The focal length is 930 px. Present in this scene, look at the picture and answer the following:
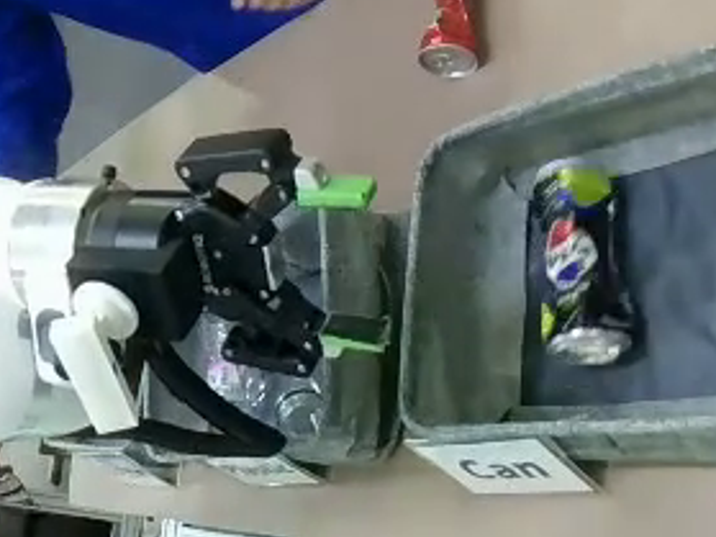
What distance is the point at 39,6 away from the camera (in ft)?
3.866

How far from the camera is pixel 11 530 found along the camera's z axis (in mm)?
2697

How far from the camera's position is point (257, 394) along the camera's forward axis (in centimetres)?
87.5

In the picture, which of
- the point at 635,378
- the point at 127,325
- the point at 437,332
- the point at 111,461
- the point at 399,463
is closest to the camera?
the point at 127,325

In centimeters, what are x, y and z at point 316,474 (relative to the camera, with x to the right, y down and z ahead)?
(-3.5, 18.4, 81.7)

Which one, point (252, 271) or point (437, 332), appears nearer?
point (252, 271)

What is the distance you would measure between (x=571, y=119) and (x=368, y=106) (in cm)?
32.4

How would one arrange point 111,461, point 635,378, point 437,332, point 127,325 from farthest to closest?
point 111,461, point 437,332, point 635,378, point 127,325

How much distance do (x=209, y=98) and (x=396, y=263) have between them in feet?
1.704

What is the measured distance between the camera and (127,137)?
4.624 feet

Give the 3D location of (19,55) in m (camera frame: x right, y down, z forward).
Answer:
(-0.443, -0.297, 1.166)

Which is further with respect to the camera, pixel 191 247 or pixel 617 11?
pixel 617 11

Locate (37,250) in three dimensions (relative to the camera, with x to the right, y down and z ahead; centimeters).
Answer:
(-18.9, -1.3, 52.6)

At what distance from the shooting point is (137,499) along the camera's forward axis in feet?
3.590

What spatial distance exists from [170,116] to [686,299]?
2.945 ft

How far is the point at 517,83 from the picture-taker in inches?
30.11

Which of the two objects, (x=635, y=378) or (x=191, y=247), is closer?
(x=191, y=247)

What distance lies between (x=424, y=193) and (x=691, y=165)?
0.645ft

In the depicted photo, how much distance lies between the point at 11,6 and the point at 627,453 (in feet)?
3.256

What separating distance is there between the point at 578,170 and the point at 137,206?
0.996 ft

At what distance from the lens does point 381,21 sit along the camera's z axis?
3.102ft

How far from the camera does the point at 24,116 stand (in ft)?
3.805

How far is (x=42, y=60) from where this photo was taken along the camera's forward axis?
3.904ft
